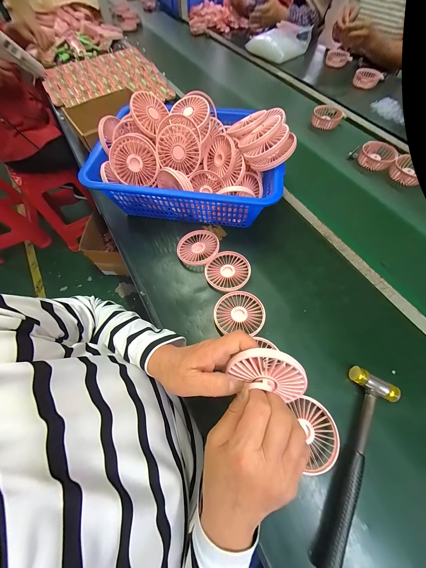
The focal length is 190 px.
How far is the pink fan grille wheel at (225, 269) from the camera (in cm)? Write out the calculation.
Edge pixels: (204, 271), (251, 271)
True size: about 9.5 cm
Size in the image = 251 - 204 = 47 px
Depth = focal length * true size / size in the image = 190 * 9.5 / 47 = 38.4 cm
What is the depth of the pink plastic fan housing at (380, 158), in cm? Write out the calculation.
Edge pixels: (356, 156), (398, 156)
True size: about 11.9 cm
Size in the image = 398 - 356 = 42 px
Depth = focal length * true size / size in the image = 190 * 11.9 / 42 = 53.8 cm
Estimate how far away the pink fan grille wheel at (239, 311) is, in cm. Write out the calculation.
Edge pixels: (213, 314), (266, 314)
True size: about 9.6 cm
Size in the image = 266 - 213 = 53 px
Depth = focal length * true size / size in the image = 190 * 9.6 / 53 = 34.4 cm
